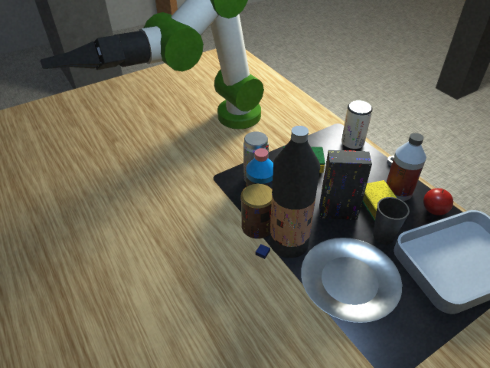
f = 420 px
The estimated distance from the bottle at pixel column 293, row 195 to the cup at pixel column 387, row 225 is 0.245 m.
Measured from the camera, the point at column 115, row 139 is 1.231 m away.
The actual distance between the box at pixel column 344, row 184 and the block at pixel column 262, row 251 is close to 0.232 m.
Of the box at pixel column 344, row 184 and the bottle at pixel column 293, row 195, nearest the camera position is the bottle.
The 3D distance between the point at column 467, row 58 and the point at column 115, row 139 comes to 2.101 m.
